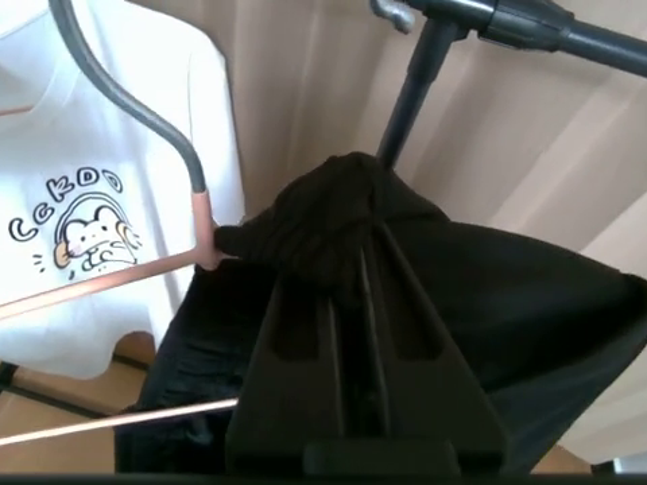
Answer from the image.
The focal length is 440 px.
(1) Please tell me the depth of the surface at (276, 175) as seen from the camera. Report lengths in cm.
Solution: 72.9 cm
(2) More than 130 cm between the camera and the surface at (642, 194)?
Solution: no
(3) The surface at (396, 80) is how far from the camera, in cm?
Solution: 54.7 cm
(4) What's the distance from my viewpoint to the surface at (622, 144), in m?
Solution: 0.564 m
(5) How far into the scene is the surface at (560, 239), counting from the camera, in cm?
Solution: 71.2 cm
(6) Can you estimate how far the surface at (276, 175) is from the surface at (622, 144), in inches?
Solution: 19.2 in
